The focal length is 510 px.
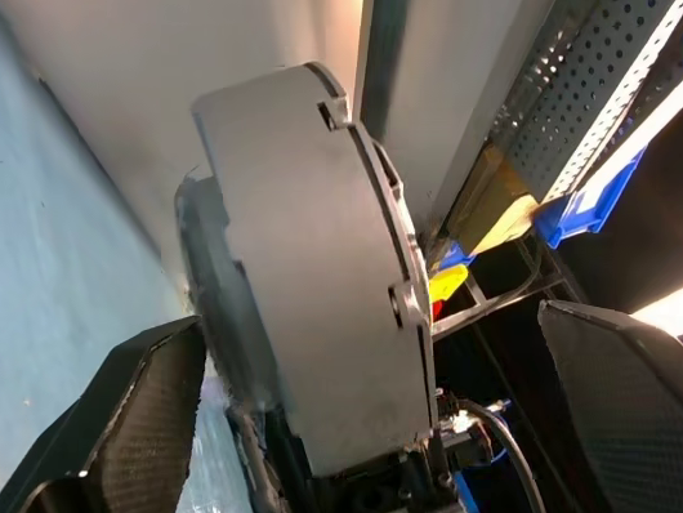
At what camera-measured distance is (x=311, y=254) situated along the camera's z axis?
0.086 metres

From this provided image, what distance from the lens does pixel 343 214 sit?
3.43 inches

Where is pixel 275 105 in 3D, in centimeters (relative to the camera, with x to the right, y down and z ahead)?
(-1.2, -2.8, 9.4)

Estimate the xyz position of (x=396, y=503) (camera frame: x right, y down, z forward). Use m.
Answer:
(0.016, 0.073, 0.149)

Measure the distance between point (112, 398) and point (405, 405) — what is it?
0.053 metres

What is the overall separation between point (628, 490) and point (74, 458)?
0.079 metres

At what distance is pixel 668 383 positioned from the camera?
2.71 inches

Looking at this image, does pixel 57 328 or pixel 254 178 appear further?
pixel 57 328

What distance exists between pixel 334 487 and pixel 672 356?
0.104 meters

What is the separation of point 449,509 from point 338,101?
0.408 feet

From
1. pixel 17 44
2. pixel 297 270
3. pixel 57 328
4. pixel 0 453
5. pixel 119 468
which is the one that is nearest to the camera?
pixel 119 468

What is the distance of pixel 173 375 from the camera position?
0.268ft

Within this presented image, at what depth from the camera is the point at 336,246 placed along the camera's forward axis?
8.7 cm

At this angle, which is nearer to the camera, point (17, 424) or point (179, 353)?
point (179, 353)

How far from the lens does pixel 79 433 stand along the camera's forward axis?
6.4 centimetres

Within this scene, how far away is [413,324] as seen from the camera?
8.9 cm

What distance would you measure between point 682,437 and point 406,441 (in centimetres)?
5.2

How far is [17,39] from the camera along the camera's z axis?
0.585 meters

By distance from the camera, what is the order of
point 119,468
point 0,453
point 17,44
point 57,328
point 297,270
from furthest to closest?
point 17,44 → point 57,328 → point 0,453 → point 297,270 → point 119,468

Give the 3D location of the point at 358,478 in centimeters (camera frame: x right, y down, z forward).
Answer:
(0.5, 6.5, 14.7)

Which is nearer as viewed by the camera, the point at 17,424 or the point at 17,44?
the point at 17,424

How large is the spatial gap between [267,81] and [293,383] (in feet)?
0.187

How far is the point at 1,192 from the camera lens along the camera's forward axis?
376 mm
